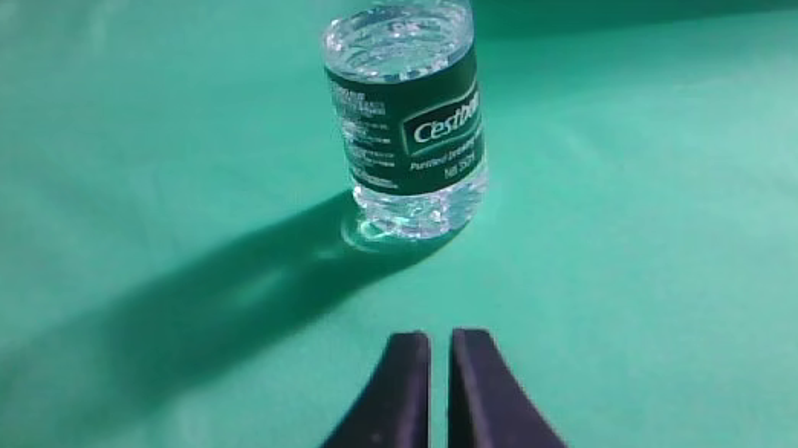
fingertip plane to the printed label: 6.5 in
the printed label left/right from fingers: left 0.3 in
